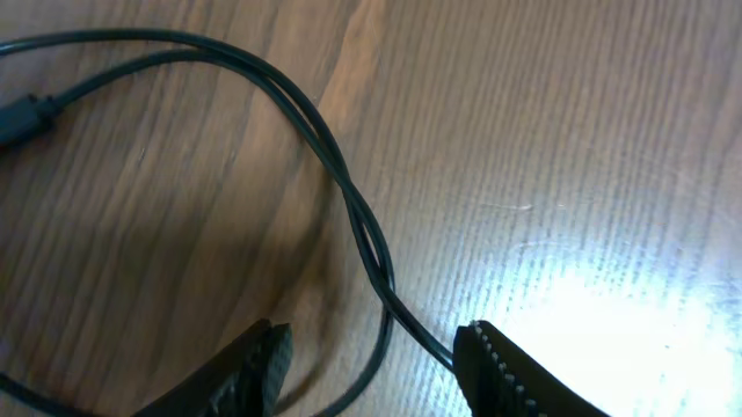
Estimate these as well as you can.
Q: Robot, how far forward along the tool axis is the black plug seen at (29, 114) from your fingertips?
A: ~7.6 cm.
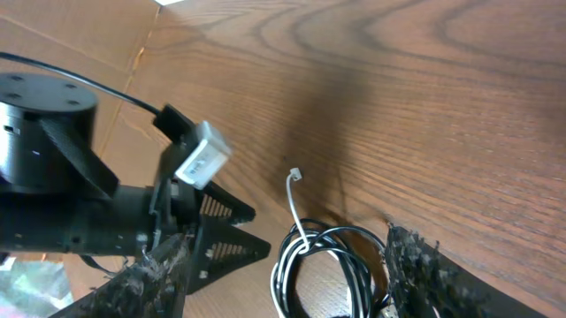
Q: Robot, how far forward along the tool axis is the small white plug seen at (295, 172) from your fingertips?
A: ~22.3 cm.
